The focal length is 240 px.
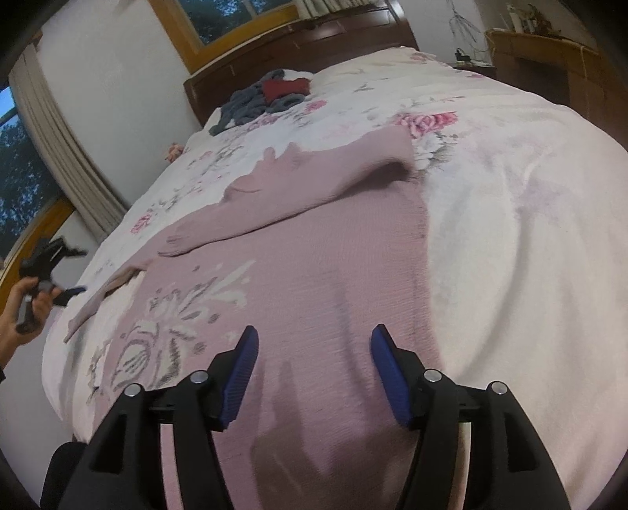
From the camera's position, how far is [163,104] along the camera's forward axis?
143.9 cm

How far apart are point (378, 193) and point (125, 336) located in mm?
363

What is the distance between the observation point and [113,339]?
25.7cm

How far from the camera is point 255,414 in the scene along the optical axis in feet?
0.41

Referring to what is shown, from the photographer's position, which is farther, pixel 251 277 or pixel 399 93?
pixel 399 93

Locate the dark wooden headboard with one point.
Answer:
[298, 42]

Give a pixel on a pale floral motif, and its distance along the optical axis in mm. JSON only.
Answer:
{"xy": [190, 306], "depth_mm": 234}

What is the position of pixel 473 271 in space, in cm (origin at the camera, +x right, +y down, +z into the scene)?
(9.7, 0.2, 12.6)

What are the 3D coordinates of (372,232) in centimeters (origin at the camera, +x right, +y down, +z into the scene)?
(4.4, -2.7, 18.2)

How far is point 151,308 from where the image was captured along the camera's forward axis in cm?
27.3

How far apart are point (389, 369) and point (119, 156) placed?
2026 millimetres

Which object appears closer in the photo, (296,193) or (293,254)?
(293,254)

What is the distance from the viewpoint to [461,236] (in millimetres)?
145

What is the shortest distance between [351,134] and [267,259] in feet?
0.96

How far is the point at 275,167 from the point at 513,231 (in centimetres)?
40.0

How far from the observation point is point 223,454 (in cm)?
10.9

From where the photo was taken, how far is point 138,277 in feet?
1.16

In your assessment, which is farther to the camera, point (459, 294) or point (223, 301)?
point (223, 301)

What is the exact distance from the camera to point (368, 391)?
11.0 centimetres
